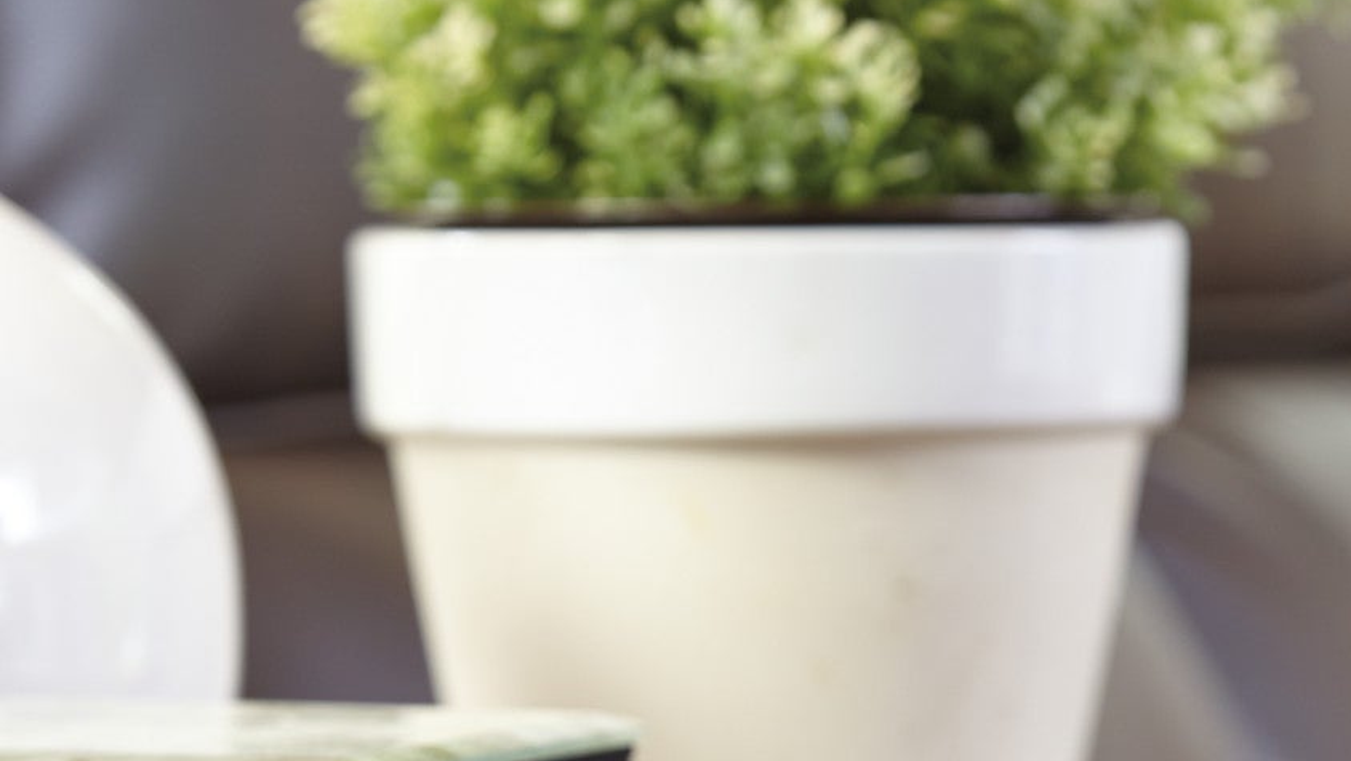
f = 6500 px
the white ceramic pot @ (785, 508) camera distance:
105.9 cm
